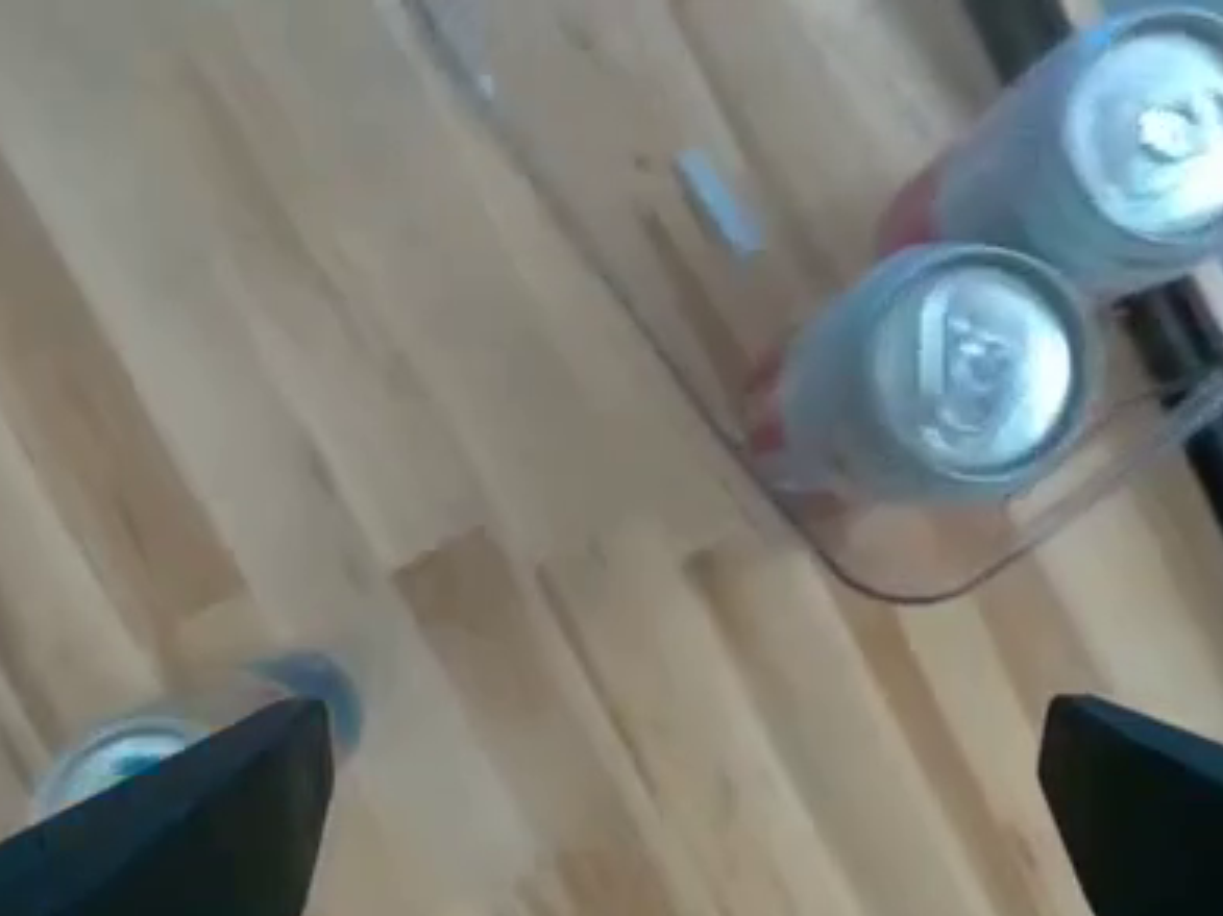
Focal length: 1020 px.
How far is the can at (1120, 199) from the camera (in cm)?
24.7
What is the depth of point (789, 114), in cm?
35.5
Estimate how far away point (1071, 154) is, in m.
0.235
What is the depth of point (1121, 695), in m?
0.373
